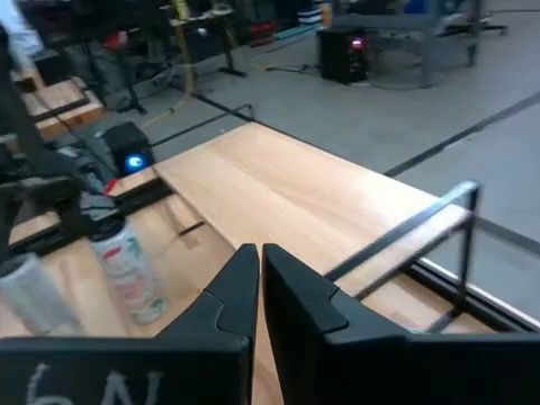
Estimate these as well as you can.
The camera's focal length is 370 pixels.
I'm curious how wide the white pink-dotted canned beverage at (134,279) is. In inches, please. About 2 inches
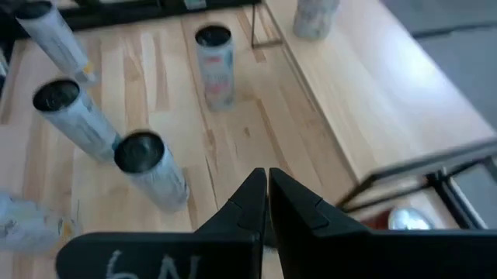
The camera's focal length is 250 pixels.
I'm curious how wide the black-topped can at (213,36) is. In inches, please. About 2 inches
